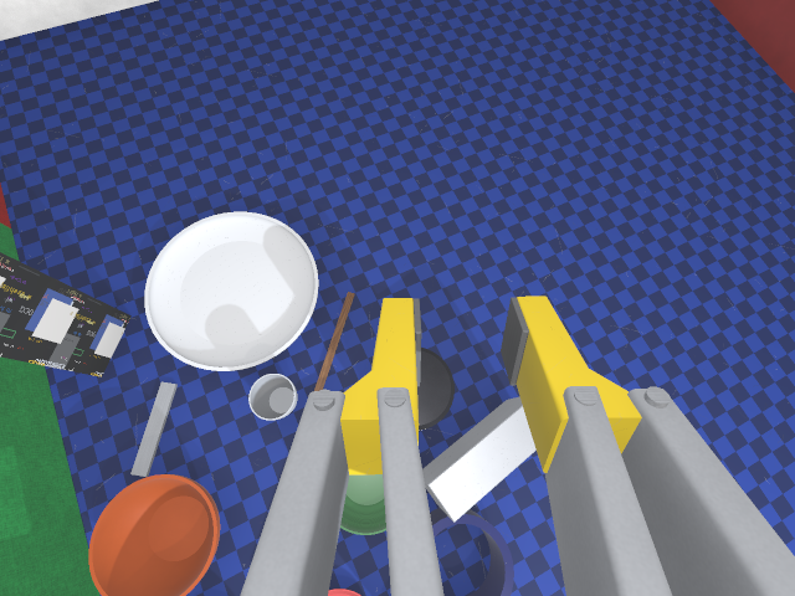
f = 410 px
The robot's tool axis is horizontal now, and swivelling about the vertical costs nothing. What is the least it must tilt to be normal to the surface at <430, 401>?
Approximately 90°
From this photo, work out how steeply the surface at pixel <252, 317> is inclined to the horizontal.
Approximately 0°
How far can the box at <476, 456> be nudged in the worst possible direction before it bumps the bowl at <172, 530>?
Approximately 189 millimetres
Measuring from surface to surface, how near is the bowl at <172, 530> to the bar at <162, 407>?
Approximately 24 millimetres
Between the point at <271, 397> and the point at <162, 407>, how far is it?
Approximately 115 millimetres
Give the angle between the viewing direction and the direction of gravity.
Approximately 18°
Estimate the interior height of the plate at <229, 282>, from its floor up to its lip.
Approximately 16 millimetres
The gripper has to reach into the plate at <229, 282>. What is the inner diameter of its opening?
Approximately 187 millimetres
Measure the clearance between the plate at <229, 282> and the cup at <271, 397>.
Approximately 25 millimetres
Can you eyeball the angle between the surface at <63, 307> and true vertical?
Approximately 0°
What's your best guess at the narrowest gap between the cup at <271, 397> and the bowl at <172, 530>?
Approximately 77 millimetres
